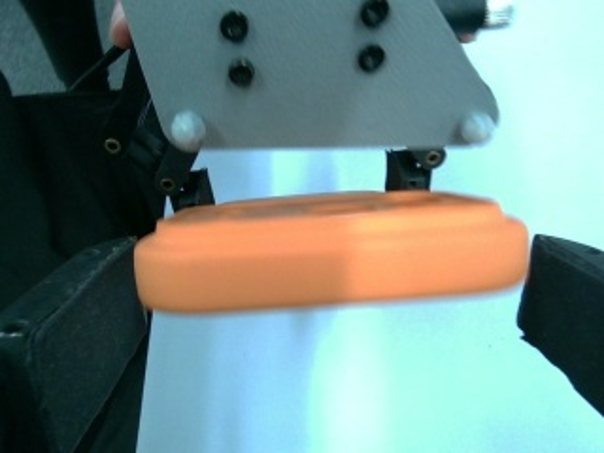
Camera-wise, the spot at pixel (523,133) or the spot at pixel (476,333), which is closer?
the spot at pixel (476,333)
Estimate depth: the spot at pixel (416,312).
approx. 245 millimetres
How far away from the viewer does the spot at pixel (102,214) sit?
approx. 308 millimetres
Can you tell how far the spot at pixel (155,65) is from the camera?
approx. 60 millimetres
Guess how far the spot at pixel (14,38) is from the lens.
approx. 1021 millimetres
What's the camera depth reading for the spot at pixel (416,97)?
approx. 63 millimetres
